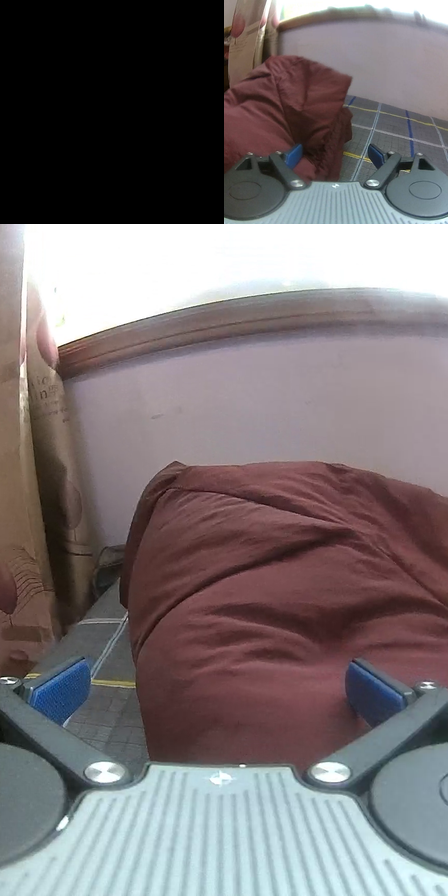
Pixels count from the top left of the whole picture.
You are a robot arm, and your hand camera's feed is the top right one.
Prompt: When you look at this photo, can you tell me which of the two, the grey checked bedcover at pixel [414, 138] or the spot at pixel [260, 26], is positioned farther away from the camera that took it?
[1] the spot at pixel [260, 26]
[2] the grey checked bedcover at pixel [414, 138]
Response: 1

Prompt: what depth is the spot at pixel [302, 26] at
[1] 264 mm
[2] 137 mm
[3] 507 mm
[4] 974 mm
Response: 3

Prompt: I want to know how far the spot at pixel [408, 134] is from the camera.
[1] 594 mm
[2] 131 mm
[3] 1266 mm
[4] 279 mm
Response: 4

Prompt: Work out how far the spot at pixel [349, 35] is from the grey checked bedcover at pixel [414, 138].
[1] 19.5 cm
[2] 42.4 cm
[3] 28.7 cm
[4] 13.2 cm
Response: 2

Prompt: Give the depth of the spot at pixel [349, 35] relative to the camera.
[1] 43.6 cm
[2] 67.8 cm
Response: 1

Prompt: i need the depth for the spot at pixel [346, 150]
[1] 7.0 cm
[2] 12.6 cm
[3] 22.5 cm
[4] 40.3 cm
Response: 3

